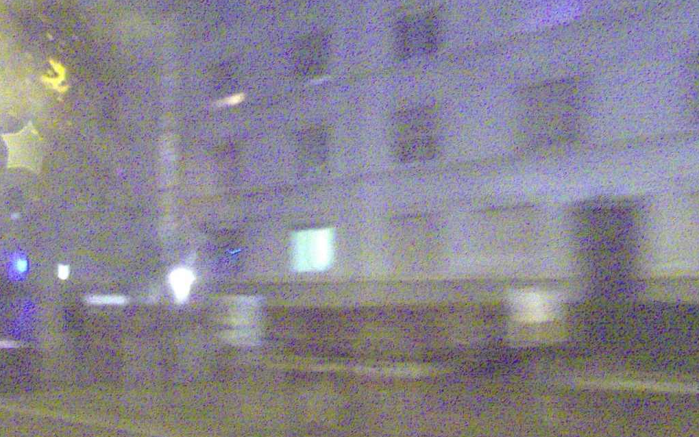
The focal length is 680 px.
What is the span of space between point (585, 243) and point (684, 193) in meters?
2.34

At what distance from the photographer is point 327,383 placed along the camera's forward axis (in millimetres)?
12492

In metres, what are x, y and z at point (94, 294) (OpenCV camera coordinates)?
(-10.78, 3.07, 27.59)

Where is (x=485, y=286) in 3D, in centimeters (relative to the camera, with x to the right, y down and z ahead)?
(349, 177, 1880)

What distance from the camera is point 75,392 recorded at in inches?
426

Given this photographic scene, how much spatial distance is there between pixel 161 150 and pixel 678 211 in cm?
1825

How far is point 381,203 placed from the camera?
20763 mm

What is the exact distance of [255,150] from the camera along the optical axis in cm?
2361

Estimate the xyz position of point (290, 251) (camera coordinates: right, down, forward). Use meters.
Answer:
(-1.95, 1.06, 22.55)

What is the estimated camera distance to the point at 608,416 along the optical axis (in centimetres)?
1023

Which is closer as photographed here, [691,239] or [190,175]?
[691,239]

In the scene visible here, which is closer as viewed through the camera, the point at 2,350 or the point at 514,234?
the point at 2,350

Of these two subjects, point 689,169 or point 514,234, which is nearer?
point 689,169

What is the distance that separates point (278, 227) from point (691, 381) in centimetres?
1459

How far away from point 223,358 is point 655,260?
10027 millimetres

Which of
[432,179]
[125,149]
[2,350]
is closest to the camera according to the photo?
[2,350]

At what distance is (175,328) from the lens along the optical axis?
14.8 m

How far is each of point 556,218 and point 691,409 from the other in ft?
29.3

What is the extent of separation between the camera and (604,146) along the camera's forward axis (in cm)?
1776

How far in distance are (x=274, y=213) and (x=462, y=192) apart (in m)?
6.47

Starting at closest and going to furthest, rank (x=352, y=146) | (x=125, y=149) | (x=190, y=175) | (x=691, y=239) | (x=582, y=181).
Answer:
1. (x=691, y=239)
2. (x=582, y=181)
3. (x=352, y=146)
4. (x=190, y=175)
5. (x=125, y=149)

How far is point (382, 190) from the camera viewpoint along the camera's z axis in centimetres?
2080

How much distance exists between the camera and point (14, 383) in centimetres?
957
